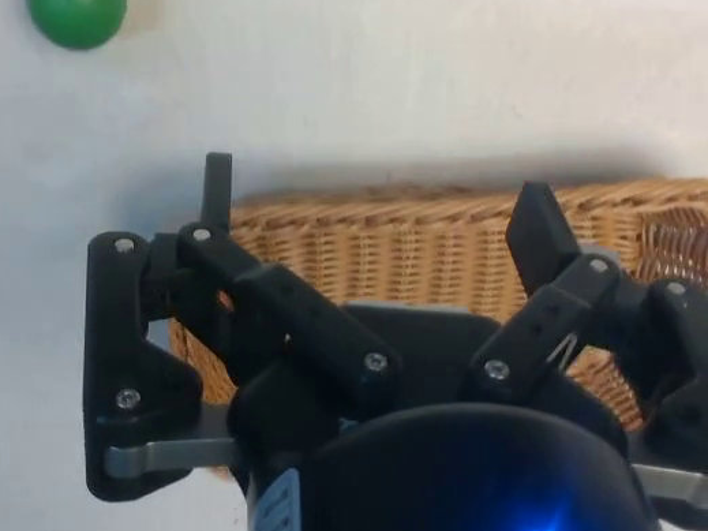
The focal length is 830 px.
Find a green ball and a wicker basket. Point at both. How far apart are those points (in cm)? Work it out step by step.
Green ball: at (77, 0), depth ≈ 34.1 cm
Wicker basket: at (422, 254), depth ≈ 47.1 cm
Gap in the image plane ≈ 19.0 cm
Depth gap = 47.1 - 34.1 = 13.0 cm
Distance = √(gap in the image plane² + depth gap²) = √(19.0² + 13.0²) = 23.0 cm
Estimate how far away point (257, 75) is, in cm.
40.9
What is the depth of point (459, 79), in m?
0.416
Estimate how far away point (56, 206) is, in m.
0.451
